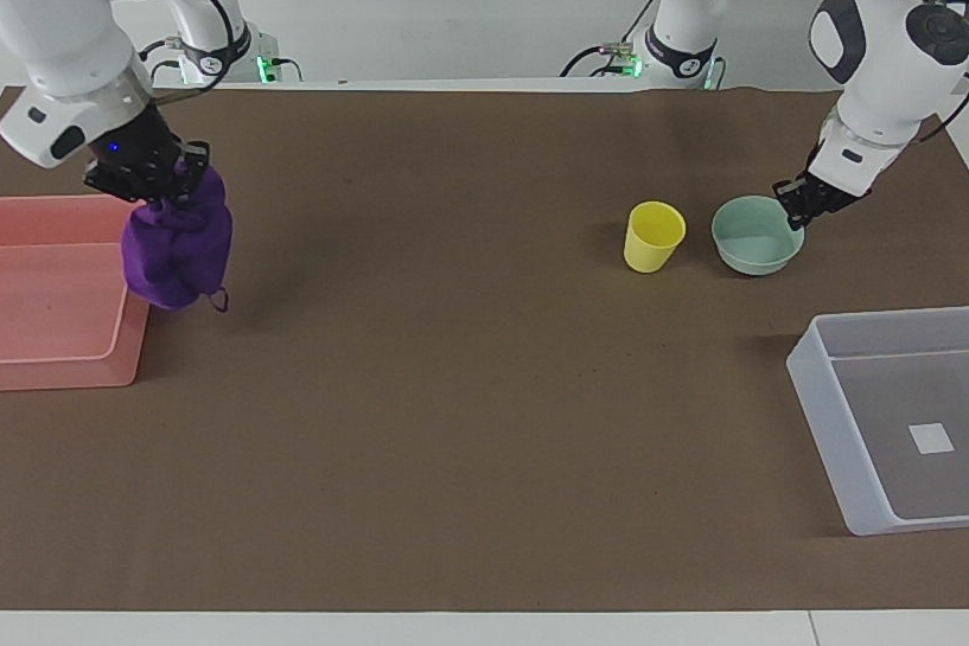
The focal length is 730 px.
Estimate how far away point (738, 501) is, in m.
0.852
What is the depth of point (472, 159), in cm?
116.1
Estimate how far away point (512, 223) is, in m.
1.087
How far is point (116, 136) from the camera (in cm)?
66.1
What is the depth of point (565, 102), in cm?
123.8
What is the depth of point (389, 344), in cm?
96.4
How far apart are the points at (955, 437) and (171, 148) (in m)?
0.981
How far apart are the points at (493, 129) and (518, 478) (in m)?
0.565
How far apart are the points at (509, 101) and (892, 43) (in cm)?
60.6
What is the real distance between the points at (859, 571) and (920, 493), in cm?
13.5
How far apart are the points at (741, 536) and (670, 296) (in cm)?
31.7
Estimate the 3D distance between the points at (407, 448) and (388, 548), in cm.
11.4
